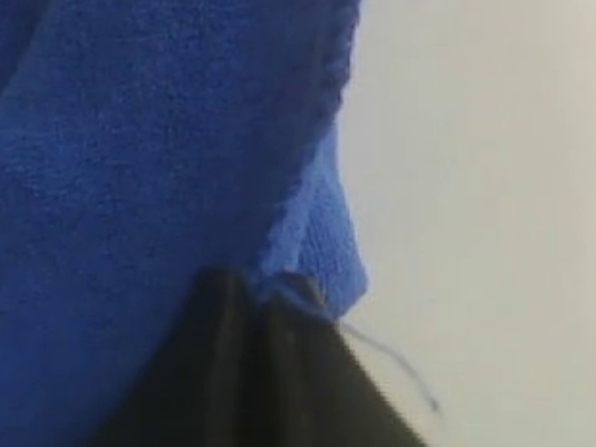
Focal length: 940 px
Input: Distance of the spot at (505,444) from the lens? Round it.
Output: Approximately 19 cm.
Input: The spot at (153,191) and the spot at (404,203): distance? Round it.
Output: My estimate is 6 cm.
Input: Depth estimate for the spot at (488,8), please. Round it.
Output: Approximately 19 cm.
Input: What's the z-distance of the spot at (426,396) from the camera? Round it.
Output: The spot at (426,396) sits about 19 cm away.
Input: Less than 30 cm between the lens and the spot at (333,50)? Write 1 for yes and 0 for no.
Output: 1
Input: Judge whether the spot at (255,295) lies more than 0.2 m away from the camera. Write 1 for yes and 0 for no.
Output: 0
